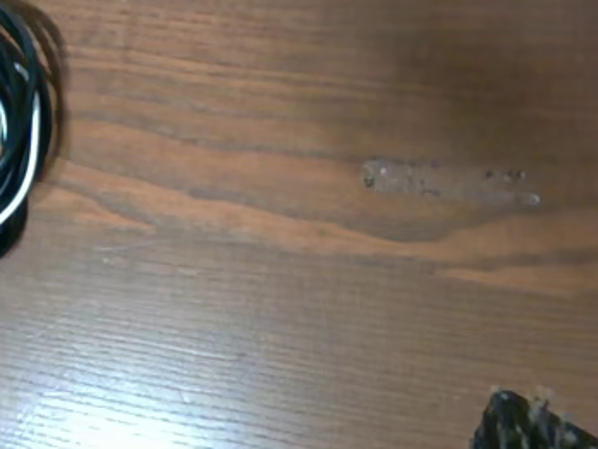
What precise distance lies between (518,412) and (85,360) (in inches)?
9.08

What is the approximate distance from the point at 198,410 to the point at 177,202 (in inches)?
4.14

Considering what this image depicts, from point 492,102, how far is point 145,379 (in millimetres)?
216

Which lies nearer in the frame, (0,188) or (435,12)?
(0,188)

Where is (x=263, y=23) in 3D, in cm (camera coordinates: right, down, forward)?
(-1.9, -10.1, 28.5)

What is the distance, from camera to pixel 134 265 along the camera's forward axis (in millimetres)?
275

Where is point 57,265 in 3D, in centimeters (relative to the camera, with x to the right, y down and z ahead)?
(-12.5, 2.1, 27.3)

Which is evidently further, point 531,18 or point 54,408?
point 531,18

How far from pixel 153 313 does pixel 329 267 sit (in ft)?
0.297

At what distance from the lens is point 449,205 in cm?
28.2

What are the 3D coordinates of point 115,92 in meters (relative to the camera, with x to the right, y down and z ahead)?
(-0.095, -0.069, 0.280)

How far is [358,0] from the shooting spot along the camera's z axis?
0.942 ft

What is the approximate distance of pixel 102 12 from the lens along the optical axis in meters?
0.283

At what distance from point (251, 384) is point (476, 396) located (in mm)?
106

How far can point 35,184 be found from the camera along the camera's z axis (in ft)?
0.903

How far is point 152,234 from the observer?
27.6 centimetres

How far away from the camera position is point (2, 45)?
0.880 ft

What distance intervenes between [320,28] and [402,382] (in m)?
0.177

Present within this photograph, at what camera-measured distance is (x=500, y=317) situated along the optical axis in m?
0.279

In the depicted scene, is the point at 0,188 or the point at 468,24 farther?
the point at 468,24

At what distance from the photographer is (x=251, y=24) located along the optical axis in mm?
285
